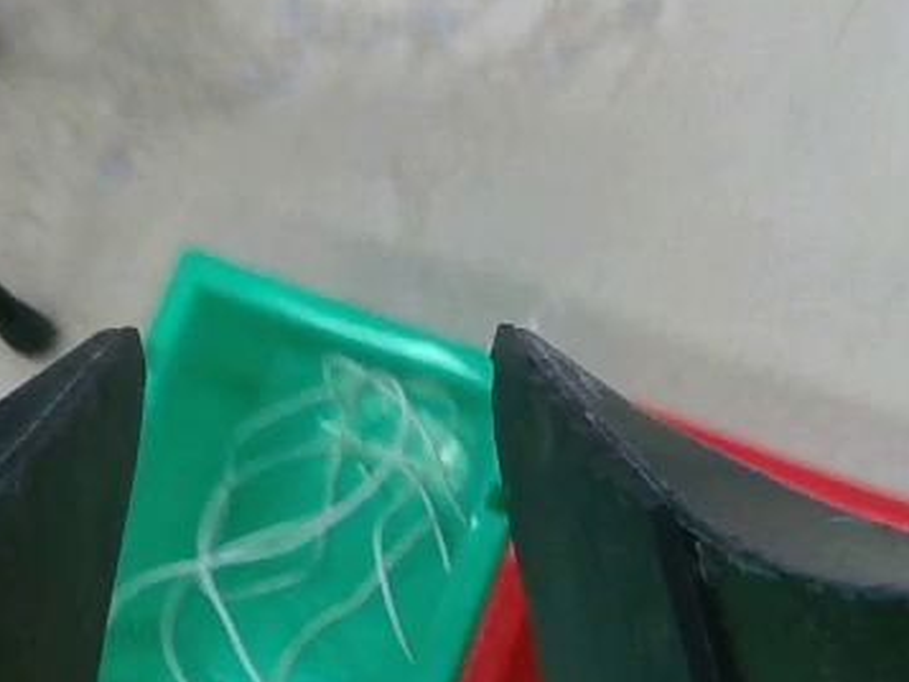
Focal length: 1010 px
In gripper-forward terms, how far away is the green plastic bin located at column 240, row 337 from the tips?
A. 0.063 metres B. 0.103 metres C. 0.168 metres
B
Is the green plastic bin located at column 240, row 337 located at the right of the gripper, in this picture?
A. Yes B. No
B
